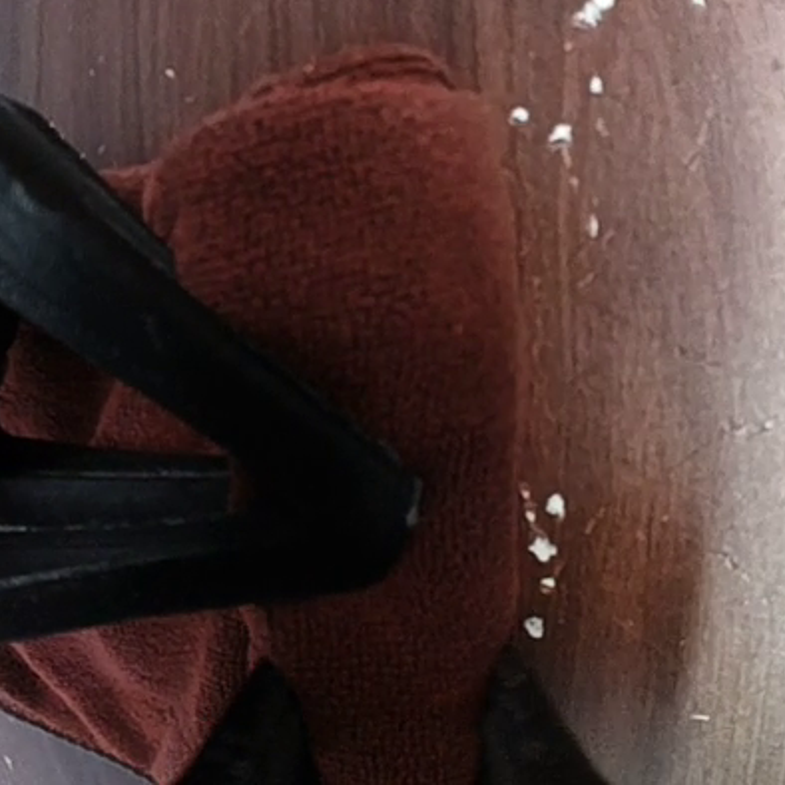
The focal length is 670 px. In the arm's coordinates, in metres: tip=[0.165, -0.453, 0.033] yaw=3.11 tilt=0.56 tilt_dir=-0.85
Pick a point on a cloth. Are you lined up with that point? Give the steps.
Cloth: at (333, 212)
Spot straight below the gripper: (390, 674)
Offset right in the image ≈ 0.000 m
Offset up in the image ≈ 0.067 m
Image right, in the arm's axes = (cos(yaw), sin(yaw)) = (cos(3.11), sin(3.11)) = (-1.000, 0.032)
Image up, in the arm's axes = (-sin(yaw), cos(yaw)) = (-0.032, -1.000)
Move = offset right × image right + offset up × image up = 0.000 × (-1.000, 0.032) + 0.067 × (-0.032, -1.000) = (-0.002, -0.067) m
Target = tip + move = (0.165, -0.453) + (-0.002, -0.067) = (0.163, -0.520) m
Distance to move = √((-0.002)² + (-0.067)²) = 0.067 m
Lined up (within 0.02 m)? 0.067 ≥ 0.02, so no
